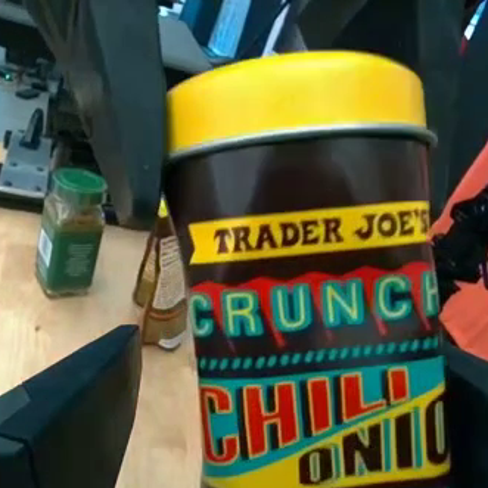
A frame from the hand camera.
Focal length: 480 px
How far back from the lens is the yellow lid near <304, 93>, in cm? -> about 6.2 cm
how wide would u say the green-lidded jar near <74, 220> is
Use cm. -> about 5.0 cm
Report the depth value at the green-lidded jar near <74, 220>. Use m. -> about 0.385 m
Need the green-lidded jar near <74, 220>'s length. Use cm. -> about 11.1 cm
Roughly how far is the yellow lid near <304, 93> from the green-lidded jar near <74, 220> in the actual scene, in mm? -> about 348 mm
